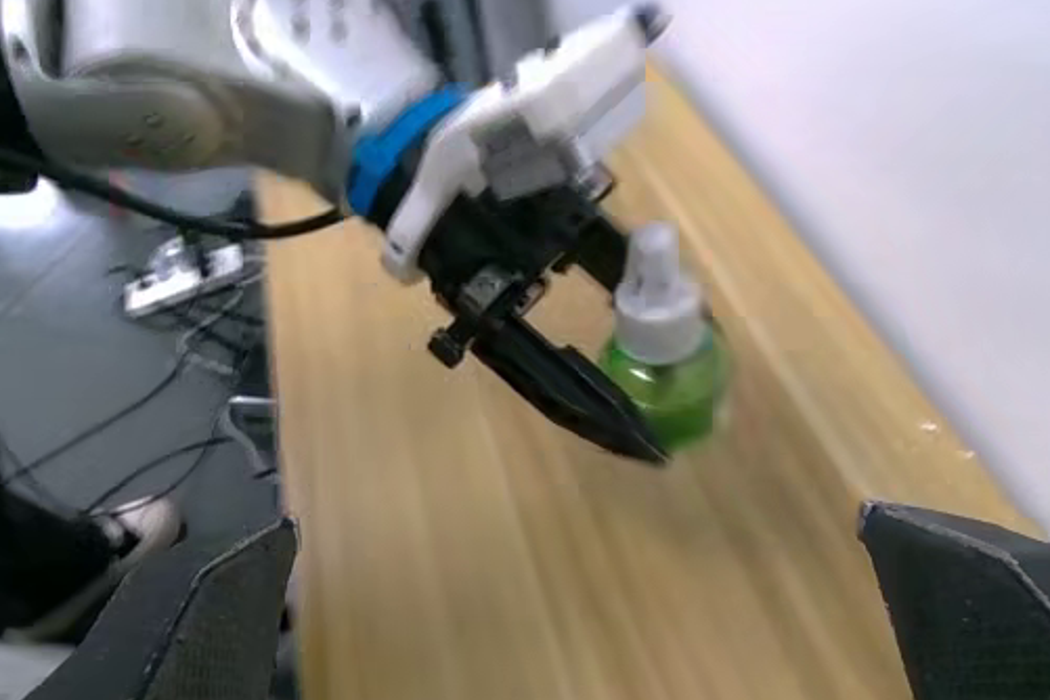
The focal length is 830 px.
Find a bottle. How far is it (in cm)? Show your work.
Position in the image: (667, 357)
Edge pixels: (601, 366), (710, 316)
Size in pixels = √((710 − 601)² + (366 − 316)²) = 120 px
Actual size ≈ 4.4 cm
Depth = focal length × actual size ÷ size in pixels = 830 × 4.4 ÷ 120 = 30.4 cm
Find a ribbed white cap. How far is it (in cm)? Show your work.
Position in the image: (659, 298)
Edge pixels: (661, 223), (661, 365)
Size in pixels = 365 − 223 = 142 px
Actual size ≈ 5.1 cm
Depth = focal length × actual size ÷ size in pixels = 830 × 5.1 ÷ 142 = 29.8 cm
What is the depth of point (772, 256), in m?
0.444
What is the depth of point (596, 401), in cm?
29.8
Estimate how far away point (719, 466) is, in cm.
35.8
